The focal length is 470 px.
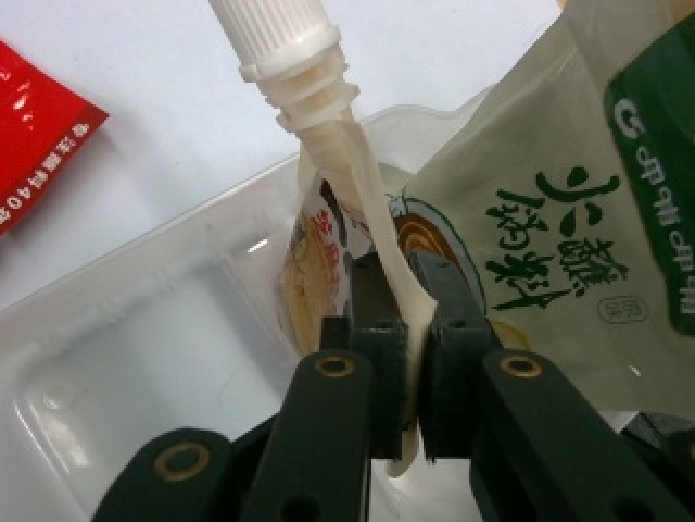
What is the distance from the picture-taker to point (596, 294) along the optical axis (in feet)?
0.510

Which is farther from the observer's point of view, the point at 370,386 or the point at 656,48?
the point at 656,48

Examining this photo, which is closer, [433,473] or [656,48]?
[656,48]

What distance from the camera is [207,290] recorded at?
22.1 cm

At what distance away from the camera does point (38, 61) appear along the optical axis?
219mm

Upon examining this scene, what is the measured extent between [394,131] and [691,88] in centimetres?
16.4

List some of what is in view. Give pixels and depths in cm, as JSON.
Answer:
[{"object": "spouted sauce pouch", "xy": [552, 218], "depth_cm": 16.2}]

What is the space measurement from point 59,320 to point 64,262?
2.6 centimetres

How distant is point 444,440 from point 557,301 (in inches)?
4.26

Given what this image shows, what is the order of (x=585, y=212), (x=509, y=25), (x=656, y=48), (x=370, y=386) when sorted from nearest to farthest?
(x=370, y=386)
(x=656, y=48)
(x=585, y=212)
(x=509, y=25)

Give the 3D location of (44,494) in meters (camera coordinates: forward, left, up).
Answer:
(0.194, 0.124, -0.096)

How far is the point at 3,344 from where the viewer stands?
199 millimetres

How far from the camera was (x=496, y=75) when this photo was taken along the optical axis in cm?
27.7

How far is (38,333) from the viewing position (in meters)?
0.203

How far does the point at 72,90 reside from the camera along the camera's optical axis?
0.725 feet

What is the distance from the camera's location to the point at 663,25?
0.347ft

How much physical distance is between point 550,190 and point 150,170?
0.175m

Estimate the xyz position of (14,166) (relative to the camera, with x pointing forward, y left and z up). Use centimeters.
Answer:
(20.1, 14.1, 4.0)
